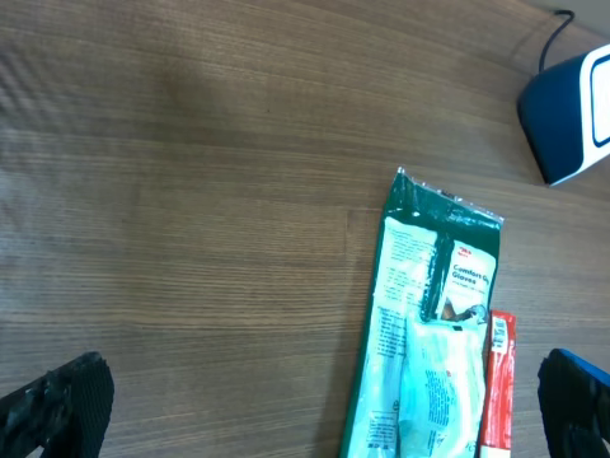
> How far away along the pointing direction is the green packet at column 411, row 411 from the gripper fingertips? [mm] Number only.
152
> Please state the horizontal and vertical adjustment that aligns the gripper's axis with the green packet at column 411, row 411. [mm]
65 to the right and 192 down
